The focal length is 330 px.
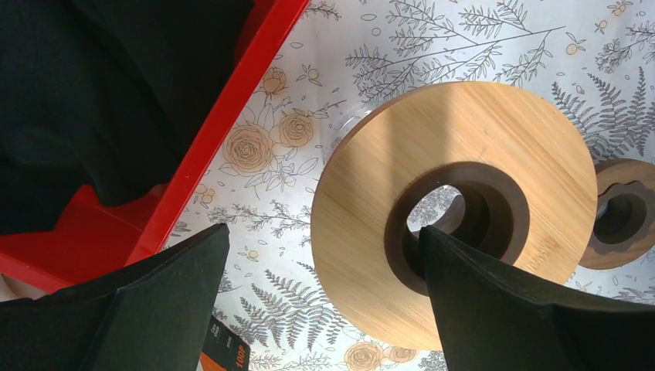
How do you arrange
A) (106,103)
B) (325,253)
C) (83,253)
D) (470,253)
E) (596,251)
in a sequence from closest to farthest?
1. (470,253)
2. (325,253)
3. (106,103)
4. (83,253)
5. (596,251)

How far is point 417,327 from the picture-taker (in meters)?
0.15

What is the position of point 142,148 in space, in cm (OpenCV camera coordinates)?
(-11.9, -2.6, 21.0)

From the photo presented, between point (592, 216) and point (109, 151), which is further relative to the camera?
point (109, 151)

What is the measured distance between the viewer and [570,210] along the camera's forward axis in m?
0.14

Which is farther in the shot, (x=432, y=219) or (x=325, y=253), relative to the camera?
(x=432, y=219)

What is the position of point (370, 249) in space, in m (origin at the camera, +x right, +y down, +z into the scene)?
(0.017, 0.024, 0.134)

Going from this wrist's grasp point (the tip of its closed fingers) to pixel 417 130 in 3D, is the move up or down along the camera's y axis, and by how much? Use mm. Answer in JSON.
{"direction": "up", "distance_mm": 40}

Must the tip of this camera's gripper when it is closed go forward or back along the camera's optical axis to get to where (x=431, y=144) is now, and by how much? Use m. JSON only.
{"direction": "back", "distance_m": 0.027}

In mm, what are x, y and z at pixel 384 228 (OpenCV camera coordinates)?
(22, 15, 131)

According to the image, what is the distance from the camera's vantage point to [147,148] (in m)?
0.21

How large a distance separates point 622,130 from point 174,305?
14.16 inches

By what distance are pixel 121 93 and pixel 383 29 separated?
17.9 centimetres

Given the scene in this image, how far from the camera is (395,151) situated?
0.12 meters

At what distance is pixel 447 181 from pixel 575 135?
2.03 inches

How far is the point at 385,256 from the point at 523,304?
0.220ft

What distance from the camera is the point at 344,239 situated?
132 mm

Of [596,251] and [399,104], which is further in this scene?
[596,251]

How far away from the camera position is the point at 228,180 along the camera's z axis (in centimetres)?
26.8

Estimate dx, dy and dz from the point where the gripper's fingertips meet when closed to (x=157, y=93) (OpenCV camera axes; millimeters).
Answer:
(-97, -74, 42)

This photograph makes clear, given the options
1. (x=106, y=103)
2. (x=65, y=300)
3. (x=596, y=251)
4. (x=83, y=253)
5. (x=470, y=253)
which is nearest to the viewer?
(x=65, y=300)

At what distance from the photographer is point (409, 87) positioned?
10.11 inches

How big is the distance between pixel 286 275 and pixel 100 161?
173 mm

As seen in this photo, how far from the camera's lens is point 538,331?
66mm

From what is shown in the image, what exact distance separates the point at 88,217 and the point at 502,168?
27.9cm

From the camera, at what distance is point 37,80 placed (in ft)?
0.57

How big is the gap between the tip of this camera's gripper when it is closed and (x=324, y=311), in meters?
0.19
